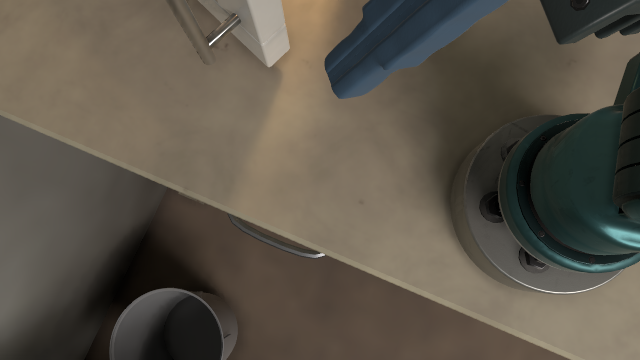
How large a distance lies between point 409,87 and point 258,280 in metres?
0.943

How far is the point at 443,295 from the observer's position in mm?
426

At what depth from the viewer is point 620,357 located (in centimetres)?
41.3

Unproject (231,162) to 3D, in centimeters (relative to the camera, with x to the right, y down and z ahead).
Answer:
(-8.2, -1.6, 45.2)

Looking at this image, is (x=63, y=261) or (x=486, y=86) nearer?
(x=486, y=86)

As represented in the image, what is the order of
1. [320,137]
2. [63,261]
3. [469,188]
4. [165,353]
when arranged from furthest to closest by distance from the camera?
1. [165,353]
2. [63,261]
3. [320,137]
4. [469,188]

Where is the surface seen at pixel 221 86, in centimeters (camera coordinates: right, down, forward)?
(-9.4, -9.0, 46.6)

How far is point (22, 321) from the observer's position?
92.7 centimetres

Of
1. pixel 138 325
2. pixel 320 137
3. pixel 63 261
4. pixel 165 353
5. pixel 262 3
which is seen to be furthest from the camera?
pixel 165 353

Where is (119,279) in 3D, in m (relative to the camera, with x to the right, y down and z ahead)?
(-0.529, 0.263, 1.282)

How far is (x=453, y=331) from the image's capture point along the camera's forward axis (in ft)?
4.145

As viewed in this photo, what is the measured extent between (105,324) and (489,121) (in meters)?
1.188

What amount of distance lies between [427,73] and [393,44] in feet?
0.976

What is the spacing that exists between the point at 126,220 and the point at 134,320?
242mm

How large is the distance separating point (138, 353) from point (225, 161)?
0.853 m

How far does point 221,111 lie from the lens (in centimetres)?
46.1

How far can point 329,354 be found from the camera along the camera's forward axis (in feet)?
4.133

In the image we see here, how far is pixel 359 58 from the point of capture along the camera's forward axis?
20.0 centimetres

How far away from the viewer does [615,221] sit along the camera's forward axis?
0.272 metres

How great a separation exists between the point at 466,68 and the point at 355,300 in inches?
36.39

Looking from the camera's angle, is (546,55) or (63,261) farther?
(63,261)

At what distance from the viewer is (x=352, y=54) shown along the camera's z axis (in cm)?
20.3

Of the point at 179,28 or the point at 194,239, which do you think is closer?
the point at 179,28
